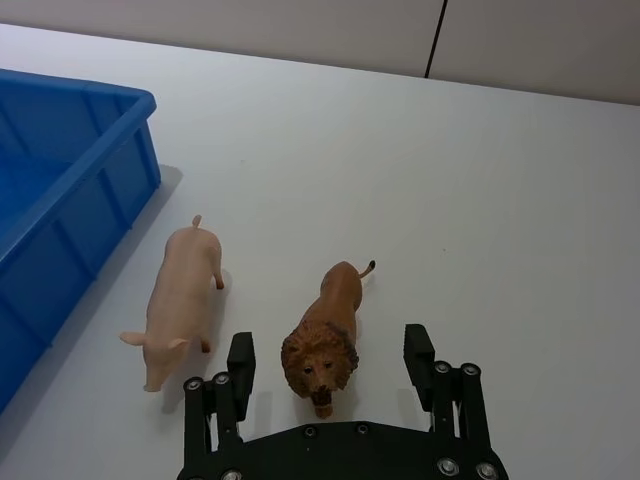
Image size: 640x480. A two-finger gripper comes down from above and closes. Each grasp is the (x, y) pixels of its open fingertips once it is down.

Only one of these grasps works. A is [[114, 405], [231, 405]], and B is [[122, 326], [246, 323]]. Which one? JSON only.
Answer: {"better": "B", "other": "slips"}

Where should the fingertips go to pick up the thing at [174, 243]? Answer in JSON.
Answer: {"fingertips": [[142, 311], [231, 322]]}

